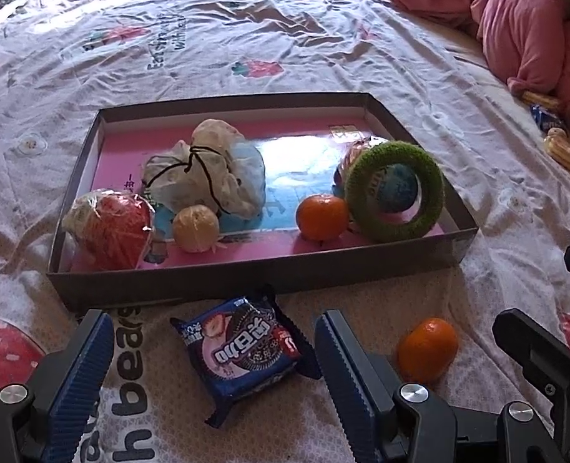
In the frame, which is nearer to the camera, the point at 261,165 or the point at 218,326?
the point at 218,326

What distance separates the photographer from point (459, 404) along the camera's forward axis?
8.15 inches

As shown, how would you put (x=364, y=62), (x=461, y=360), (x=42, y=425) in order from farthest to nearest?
(x=364, y=62)
(x=461, y=360)
(x=42, y=425)

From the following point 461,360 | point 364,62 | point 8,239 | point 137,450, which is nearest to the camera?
point 137,450

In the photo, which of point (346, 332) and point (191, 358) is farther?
point (191, 358)

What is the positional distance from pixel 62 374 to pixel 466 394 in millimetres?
228

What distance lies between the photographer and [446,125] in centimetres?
44.6

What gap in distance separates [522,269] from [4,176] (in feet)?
1.558

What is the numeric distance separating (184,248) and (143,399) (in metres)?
0.104

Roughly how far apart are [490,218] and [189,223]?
276 millimetres

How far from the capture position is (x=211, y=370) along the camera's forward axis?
0.188 meters

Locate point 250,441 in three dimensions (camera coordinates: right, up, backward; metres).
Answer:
(-0.014, -0.113, -0.185)

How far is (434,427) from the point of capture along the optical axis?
0.069 metres

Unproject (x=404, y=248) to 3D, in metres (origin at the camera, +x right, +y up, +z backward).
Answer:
(0.080, -0.012, -0.249)

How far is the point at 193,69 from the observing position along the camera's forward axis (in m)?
0.480

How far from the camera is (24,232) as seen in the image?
10.36 inches

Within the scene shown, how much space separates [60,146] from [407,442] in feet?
1.285

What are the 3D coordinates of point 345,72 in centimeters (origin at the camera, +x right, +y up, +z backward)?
(9.4, 22.9, -52.4)

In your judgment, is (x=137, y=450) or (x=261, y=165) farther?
(x=261, y=165)

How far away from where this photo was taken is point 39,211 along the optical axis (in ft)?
0.911

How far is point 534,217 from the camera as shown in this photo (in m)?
0.342

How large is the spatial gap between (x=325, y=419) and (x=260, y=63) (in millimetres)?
471

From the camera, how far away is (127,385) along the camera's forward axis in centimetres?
19.3
